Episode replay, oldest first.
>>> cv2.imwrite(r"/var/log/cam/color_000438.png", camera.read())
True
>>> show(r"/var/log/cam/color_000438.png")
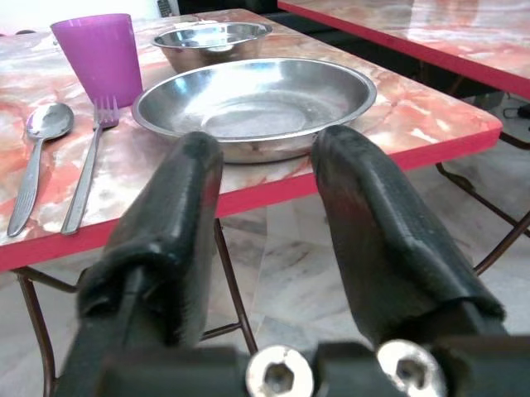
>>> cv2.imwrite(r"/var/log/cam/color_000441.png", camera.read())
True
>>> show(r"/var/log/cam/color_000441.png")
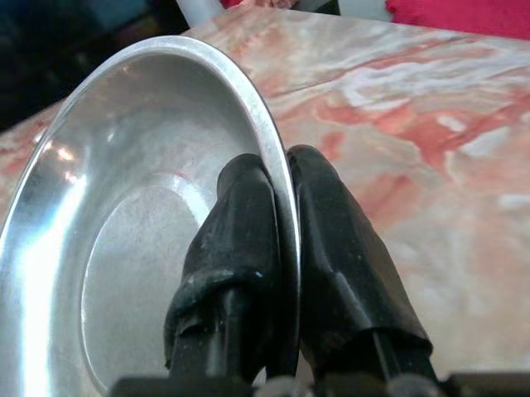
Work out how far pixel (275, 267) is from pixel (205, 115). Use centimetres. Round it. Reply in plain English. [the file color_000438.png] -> A straight line from pixel (275, 267) to pixel (205, 115) would be 97 cm long.
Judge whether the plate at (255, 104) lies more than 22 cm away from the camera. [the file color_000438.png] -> yes
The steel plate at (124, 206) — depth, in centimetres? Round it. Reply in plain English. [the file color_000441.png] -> The distance between the lens and the steel plate at (124, 206) is 17 cm.
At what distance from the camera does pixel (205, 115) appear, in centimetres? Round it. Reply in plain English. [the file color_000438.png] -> From the lens, pixel (205, 115) is about 29 cm away.
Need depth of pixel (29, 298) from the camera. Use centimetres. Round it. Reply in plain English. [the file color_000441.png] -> Measured from the camera, pixel (29, 298) is 17 cm away.
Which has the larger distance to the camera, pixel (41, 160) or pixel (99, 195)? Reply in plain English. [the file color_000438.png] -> Between pixel (99, 195) and pixel (41, 160), the one that lies farther from the camera is pixel (41, 160).
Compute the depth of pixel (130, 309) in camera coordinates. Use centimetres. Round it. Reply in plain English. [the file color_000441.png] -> The photo places pixel (130, 309) at a depth of 14 cm.
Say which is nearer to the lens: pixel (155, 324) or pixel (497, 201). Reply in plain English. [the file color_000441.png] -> Weighing pixel (155, 324) against pixel (497, 201) for camera distance, the nearer is pixel (155, 324).
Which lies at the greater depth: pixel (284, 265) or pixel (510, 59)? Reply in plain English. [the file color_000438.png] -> Between pixel (284, 265) and pixel (510, 59), the more distant from the lens is pixel (284, 265).
